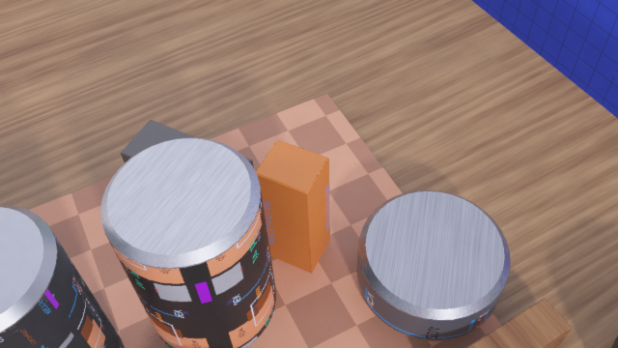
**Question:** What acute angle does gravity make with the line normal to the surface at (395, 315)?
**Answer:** 90 deg

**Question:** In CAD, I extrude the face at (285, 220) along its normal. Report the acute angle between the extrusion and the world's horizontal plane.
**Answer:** 0 deg

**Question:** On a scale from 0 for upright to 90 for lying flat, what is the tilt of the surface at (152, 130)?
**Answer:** 90 deg

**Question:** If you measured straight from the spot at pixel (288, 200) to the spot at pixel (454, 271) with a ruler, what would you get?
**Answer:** 99 millimeters

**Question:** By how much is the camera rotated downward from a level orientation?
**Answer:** 52 deg

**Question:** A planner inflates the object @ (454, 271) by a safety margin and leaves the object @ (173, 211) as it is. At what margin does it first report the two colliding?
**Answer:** 49 millimeters

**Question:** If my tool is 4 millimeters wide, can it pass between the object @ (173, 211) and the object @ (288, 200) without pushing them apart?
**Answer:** yes

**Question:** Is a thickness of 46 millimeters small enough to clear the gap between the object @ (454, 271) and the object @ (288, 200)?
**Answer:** no

